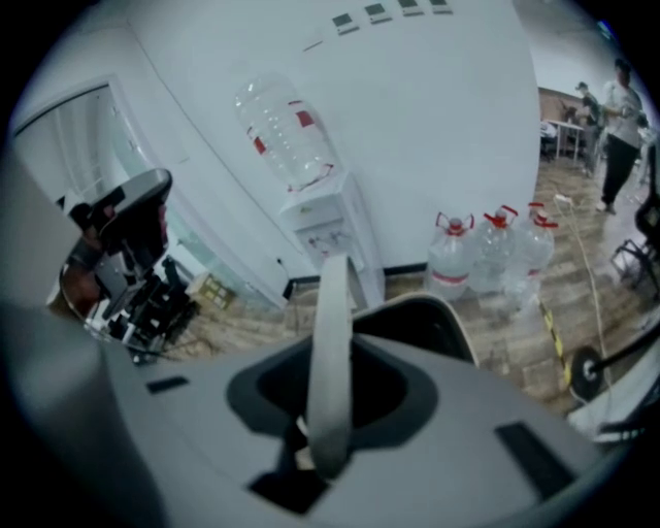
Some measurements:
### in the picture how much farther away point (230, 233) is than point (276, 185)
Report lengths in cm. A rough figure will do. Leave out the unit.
21

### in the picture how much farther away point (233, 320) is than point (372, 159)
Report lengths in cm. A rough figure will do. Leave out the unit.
89

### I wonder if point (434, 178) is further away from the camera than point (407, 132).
yep

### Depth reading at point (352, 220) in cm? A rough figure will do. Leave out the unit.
56

